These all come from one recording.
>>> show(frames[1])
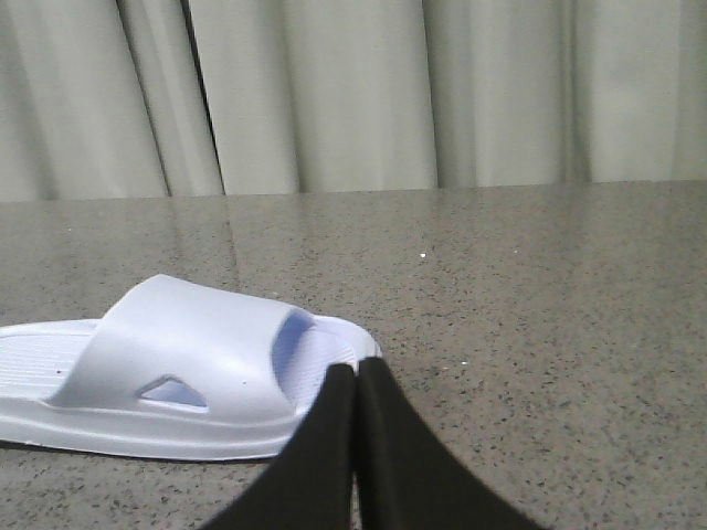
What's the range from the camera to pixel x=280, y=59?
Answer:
625 millimeters.
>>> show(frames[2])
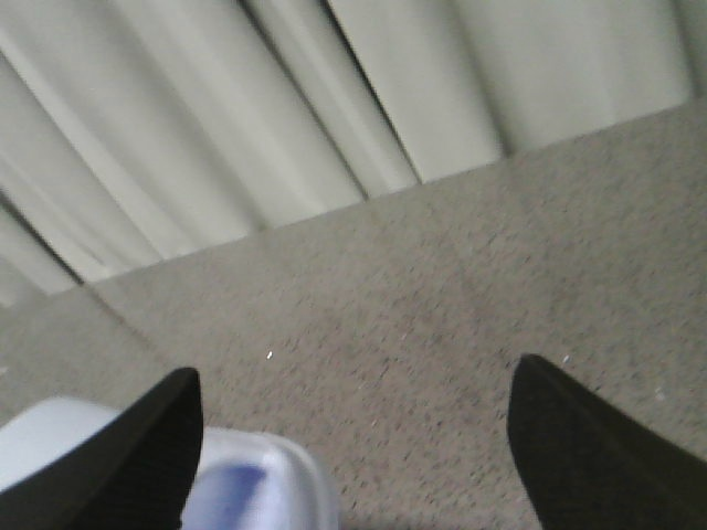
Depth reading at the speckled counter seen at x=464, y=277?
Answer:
454 millimeters.
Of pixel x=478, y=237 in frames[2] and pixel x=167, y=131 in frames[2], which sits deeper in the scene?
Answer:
Pixel x=167, y=131 in frames[2].
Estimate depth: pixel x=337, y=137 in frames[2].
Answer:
630 millimeters.
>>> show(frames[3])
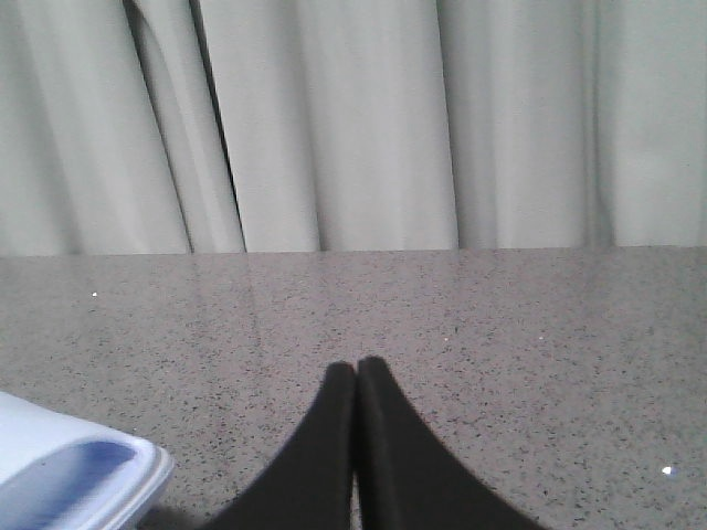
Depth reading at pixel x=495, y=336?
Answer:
438 millimeters.
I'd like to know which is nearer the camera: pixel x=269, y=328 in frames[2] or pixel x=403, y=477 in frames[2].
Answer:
Pixel x=403, y=477 in frames[2].
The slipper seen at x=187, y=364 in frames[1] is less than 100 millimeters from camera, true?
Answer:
No.
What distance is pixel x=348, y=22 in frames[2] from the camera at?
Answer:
519 millimeters.
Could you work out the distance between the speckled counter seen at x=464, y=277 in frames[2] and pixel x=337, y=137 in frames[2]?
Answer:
260 millimeters.
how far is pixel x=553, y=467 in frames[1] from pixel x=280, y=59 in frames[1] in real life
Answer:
537 millimeters.
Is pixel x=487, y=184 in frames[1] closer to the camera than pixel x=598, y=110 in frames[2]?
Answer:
No.
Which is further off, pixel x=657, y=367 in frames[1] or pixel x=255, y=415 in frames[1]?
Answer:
Pixel x=657, y=367 in frames[1].
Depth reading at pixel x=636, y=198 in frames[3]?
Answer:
572 millimeters.
